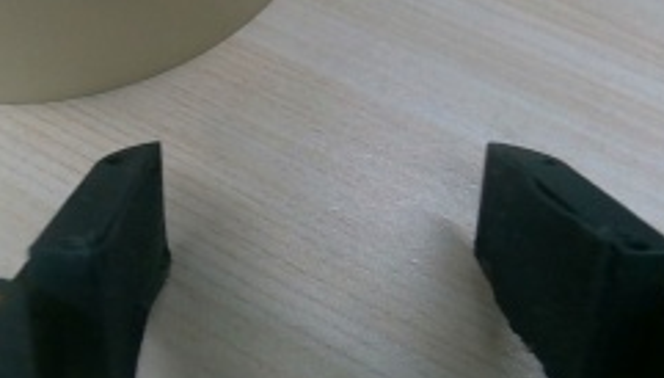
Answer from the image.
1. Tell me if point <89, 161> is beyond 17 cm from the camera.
Nope
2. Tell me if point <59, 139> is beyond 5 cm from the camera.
Yep
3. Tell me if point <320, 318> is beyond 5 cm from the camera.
Yep
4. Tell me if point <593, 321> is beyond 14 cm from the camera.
Nope
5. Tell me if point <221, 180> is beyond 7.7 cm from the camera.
Yep
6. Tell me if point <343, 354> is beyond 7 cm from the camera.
Yep
